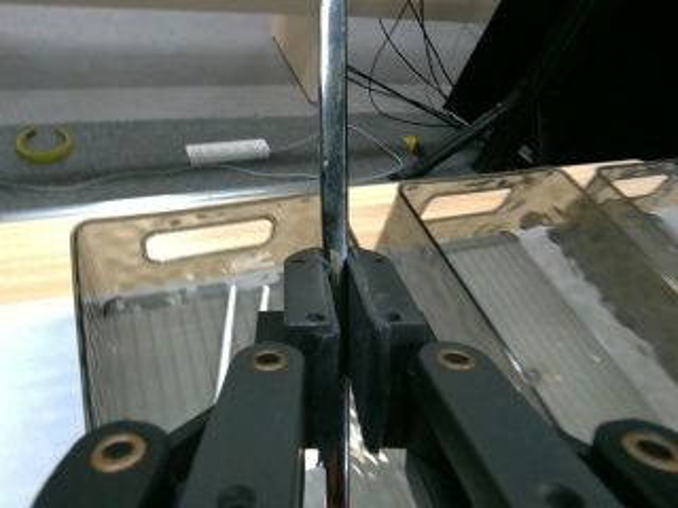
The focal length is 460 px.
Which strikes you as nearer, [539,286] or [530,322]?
[530,322]

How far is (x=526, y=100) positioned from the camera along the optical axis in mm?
1379

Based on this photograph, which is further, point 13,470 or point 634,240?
point 634,240

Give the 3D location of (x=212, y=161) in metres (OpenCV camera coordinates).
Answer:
(-0.392, -0.286, 1.396)

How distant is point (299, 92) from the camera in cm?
177.4

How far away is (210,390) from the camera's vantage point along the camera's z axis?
0.887 feet

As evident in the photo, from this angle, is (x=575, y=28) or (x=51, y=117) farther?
(x=51, y=117)

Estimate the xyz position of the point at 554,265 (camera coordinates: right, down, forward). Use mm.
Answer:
(178, 10, 400)

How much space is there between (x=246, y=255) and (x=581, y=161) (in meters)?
1.344

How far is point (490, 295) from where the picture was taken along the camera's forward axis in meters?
0.378

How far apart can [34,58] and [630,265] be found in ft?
6.219

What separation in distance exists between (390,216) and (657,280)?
182 mm

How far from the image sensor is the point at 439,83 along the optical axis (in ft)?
6.621

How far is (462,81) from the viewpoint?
153.0 cm

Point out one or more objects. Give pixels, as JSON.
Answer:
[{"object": "thin metal chopstick", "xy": [333, 128]}]

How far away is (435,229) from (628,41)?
1.158 meters

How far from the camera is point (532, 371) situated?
341 millimetres

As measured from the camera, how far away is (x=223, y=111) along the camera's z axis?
5.182 feet
